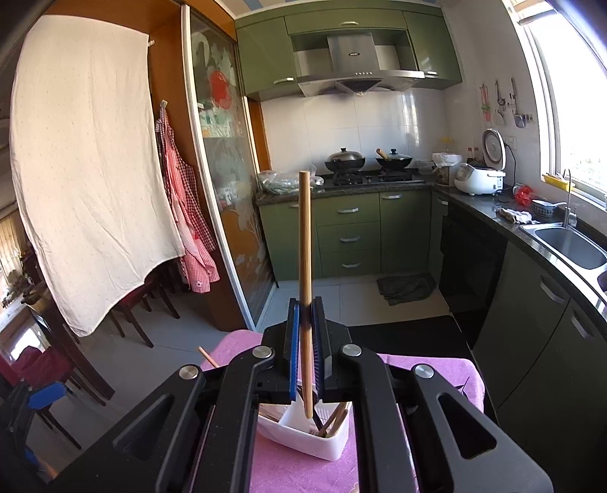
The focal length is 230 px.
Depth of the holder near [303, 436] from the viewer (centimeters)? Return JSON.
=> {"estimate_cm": 18.9}
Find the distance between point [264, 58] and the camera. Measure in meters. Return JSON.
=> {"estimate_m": 1.309}
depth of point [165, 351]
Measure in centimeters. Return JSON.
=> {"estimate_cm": 141.1}
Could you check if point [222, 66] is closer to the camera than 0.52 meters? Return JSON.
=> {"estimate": false}
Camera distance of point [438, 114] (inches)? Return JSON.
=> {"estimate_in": 63.9}
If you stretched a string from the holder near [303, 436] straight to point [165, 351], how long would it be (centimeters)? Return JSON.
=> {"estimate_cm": 168.1}
